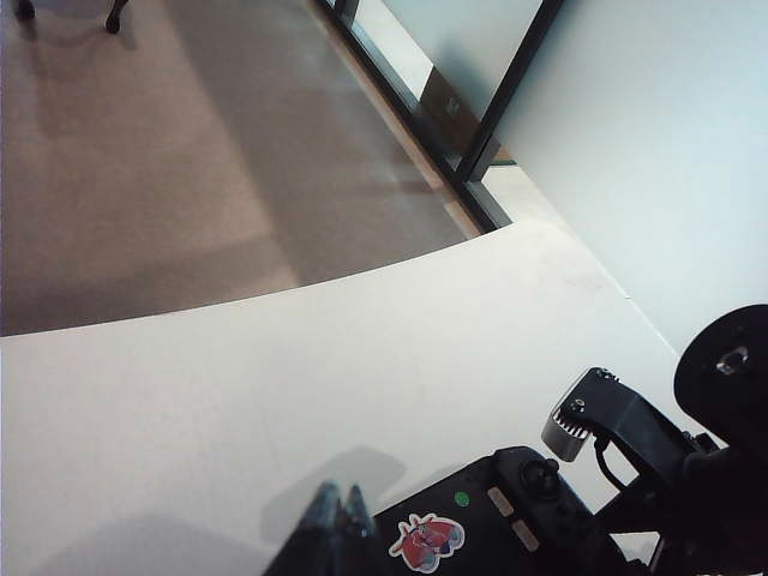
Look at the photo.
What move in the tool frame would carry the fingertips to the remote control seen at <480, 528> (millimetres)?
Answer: The TCP reaches the remote control seen at <480, 528> after a tool-frame translation of 64 mm to the right, 231 mm down and 174 mm forward.
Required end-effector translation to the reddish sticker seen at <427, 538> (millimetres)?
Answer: Move 29 mm to the right, 223 mm down and 160 mm forward.
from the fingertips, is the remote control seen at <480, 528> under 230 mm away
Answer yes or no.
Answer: No.
